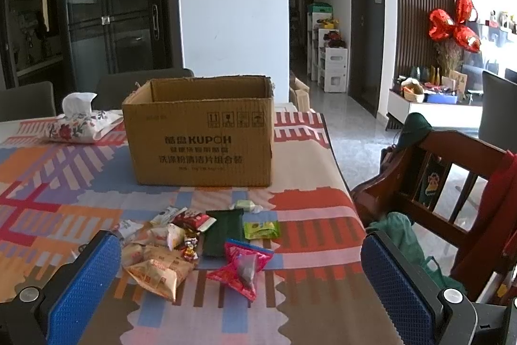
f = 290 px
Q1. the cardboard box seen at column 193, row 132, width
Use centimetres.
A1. About 22.8 centimetres across.

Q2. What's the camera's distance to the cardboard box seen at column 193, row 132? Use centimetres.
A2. Roughly 43.1 centimetres from the viewpoint.

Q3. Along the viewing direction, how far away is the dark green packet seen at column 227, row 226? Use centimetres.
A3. Estimated at 37.3 centimetres.

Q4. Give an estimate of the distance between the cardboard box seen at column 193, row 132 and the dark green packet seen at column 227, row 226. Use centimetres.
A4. Straight line: 14.8 centimetres.

